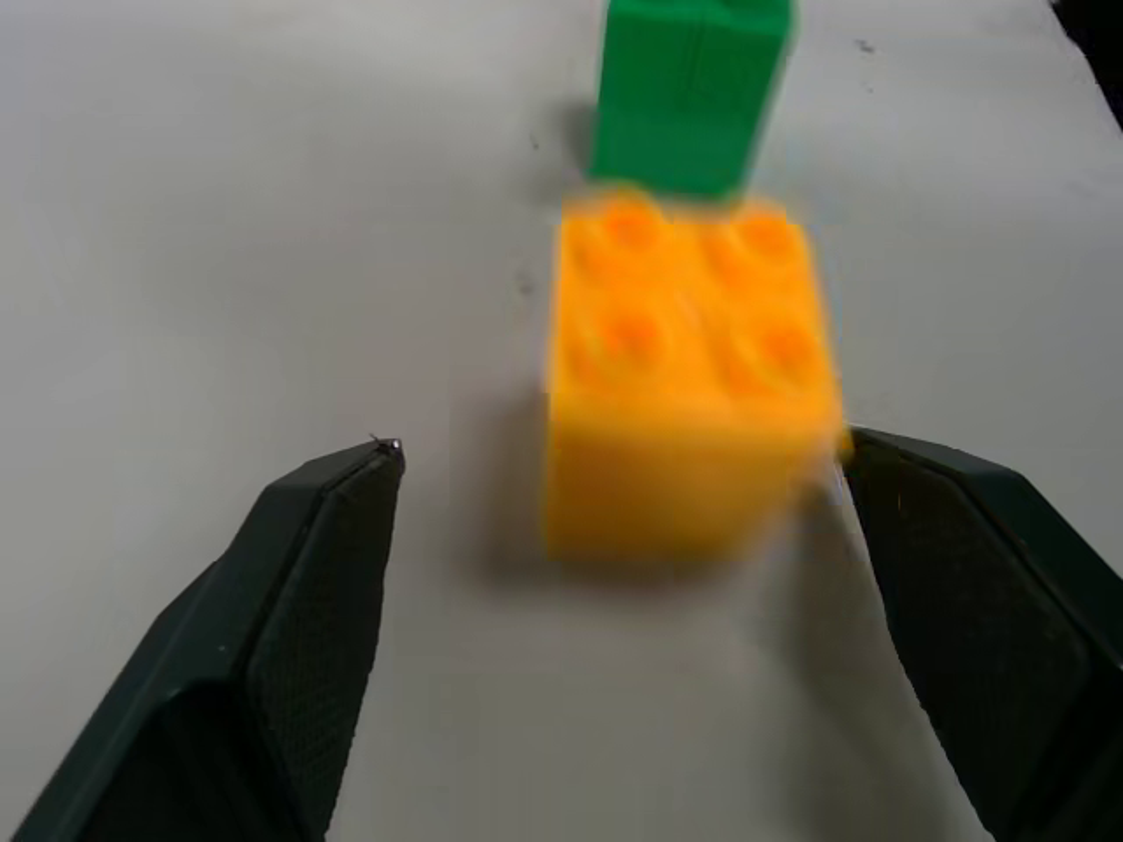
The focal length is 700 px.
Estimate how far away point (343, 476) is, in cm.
8.1
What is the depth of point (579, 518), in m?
0.093
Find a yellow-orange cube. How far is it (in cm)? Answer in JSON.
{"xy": [695, 404], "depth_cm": 7.9}
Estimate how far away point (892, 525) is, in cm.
8.8
